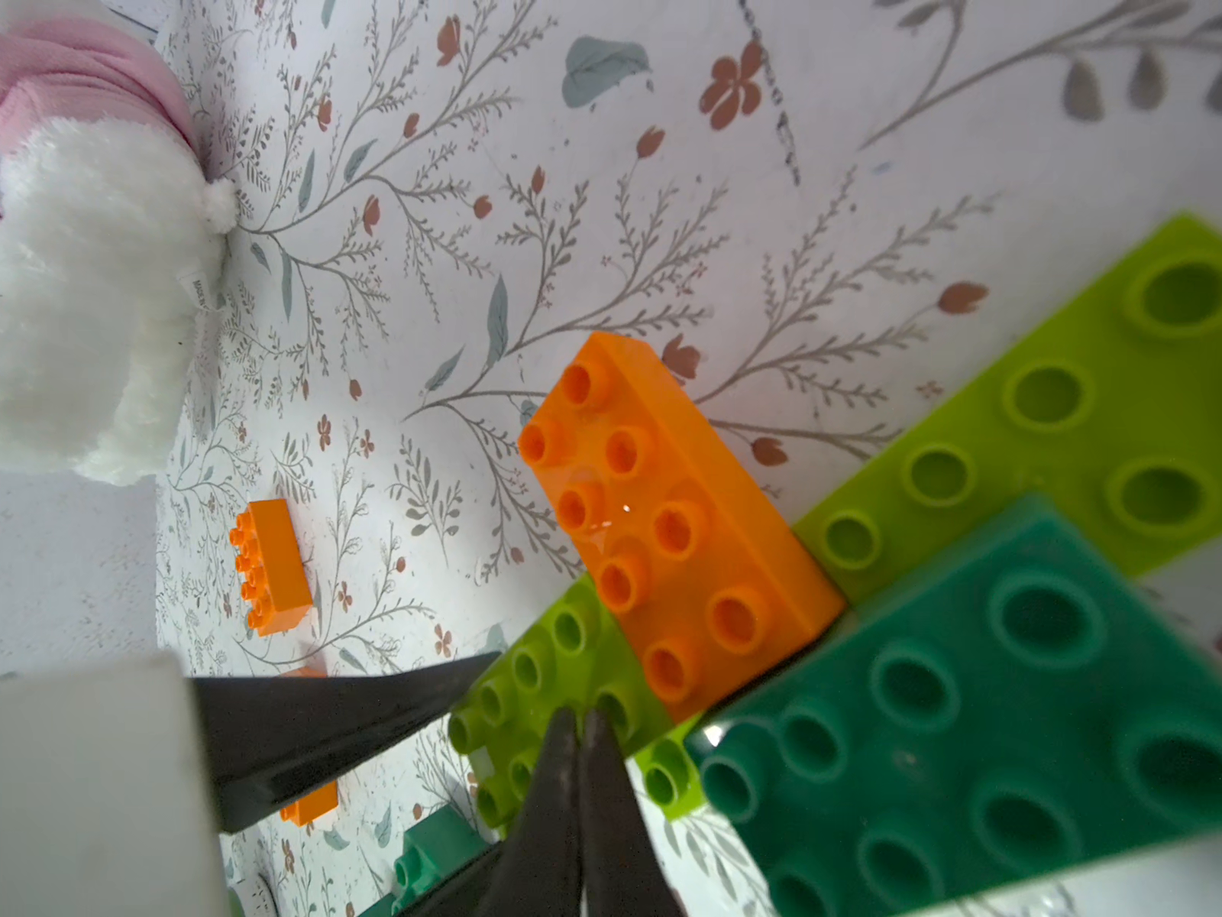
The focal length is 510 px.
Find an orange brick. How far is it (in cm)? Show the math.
Position in the image: (719, 597)
Endpoints: (554, 388), (767, 669)
Size in the image = √((767 - 554)² + (669 - 388)²) = 353 px
True size ≈ 5.6 cm
Distance from the camera = focal length × true size / size in the image = 510 × 5.6 / 353 = 8.1 cm
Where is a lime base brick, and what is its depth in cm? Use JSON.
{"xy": [1151, 409], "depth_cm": 6.2}
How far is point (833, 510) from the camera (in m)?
0.082
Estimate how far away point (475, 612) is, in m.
0.191
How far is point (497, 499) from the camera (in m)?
0.181
